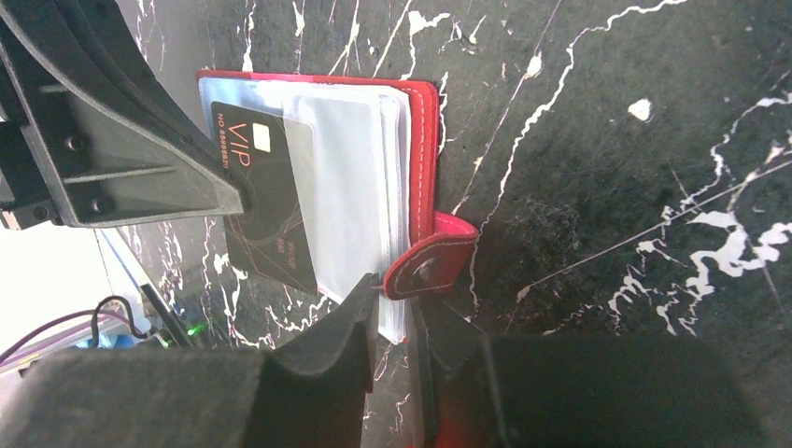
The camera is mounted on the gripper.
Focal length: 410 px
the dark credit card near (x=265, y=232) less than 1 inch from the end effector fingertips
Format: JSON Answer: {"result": false}
